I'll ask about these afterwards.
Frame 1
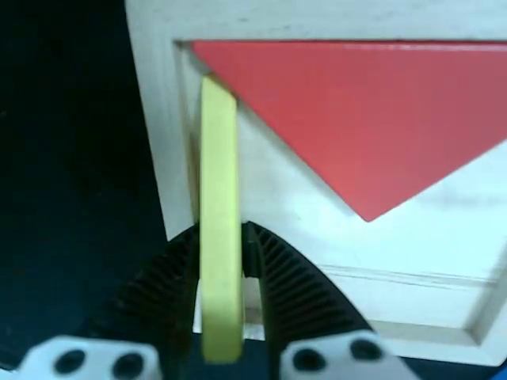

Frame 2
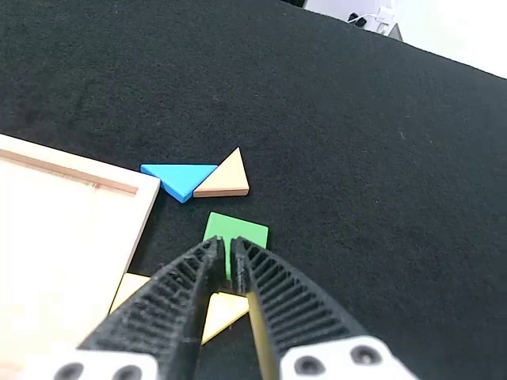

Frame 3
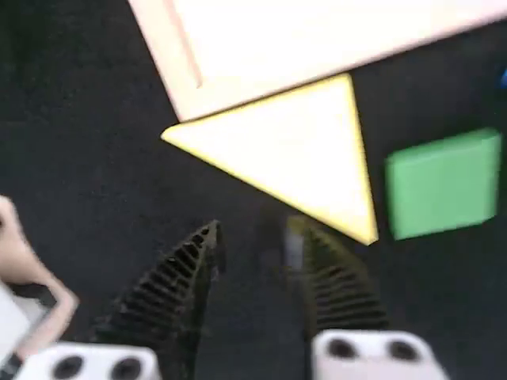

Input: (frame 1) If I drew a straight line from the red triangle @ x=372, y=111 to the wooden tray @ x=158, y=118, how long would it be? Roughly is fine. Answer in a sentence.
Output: A string stretched from the red triangle @ x=372, y=111 to the wooden tray @ x=158, y=118 would measure 6 centimeters.
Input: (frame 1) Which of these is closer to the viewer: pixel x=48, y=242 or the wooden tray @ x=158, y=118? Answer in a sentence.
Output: Of the wooden tray @ x=158, y=118 and pixel x=48, y=242, the one nearer the lens is the wooden tray @ x=158, y=118.
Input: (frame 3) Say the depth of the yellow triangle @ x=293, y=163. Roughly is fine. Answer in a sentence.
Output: The yellow triangle @ x=293, y=163 lies at roughly 15 centimeters from the camera.
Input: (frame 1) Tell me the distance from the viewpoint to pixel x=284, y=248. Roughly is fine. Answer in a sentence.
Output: Pixel x=284, y=248 lies at roughly 11 centimeters from the camera.
